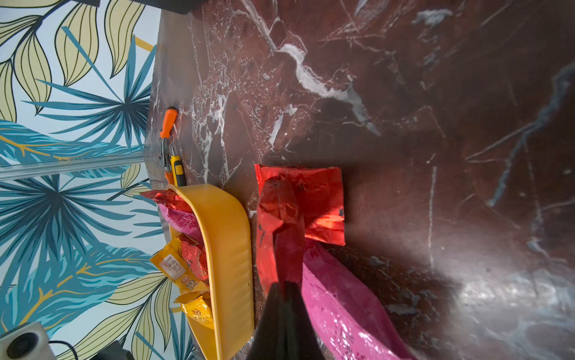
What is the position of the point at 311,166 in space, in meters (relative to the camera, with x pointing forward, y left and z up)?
(0.178, -0.025, 0.008)

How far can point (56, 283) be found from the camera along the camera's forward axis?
0.613 metres

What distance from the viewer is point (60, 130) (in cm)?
59.0

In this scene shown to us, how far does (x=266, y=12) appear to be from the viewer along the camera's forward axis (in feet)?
0.606

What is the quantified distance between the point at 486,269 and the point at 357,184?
78 mm

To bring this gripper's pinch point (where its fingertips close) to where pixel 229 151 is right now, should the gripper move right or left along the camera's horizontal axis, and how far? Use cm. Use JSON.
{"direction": "left", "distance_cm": 7.4}

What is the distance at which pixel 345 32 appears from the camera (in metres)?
0.135

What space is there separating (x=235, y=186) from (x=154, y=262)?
0.541 ft

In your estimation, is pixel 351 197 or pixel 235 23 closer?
pixel 351 197

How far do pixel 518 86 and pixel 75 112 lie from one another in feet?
2.702

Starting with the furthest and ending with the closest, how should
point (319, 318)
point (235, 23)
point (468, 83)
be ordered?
point (235, 23) > point (319, 318) > point (468, 83)

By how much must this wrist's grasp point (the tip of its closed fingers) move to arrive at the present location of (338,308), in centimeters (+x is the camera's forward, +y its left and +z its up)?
(3.2, -3.5, -2.6)

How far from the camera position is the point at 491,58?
9.0cm

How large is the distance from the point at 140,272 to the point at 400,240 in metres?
0.895

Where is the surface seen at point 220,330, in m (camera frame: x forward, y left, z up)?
(0.244, 0.074, -0.173)

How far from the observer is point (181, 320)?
756mm

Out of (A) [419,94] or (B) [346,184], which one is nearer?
(A) [419,94]

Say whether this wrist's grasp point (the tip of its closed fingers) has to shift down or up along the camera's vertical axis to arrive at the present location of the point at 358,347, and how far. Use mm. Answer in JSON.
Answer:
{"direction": "down", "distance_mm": 41}

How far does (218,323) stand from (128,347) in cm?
68.8

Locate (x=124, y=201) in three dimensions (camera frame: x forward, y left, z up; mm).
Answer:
(783, 613, -89)

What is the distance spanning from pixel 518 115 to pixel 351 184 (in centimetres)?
8.7

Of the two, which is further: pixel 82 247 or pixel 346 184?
pixel 82 247

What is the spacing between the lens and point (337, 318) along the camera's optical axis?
0.425ft

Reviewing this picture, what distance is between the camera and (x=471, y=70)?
9.6cm

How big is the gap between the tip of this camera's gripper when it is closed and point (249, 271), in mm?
199

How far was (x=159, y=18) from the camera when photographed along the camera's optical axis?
1.372 ft

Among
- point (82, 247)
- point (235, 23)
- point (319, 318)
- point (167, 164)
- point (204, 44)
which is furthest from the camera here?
point (82, 247)
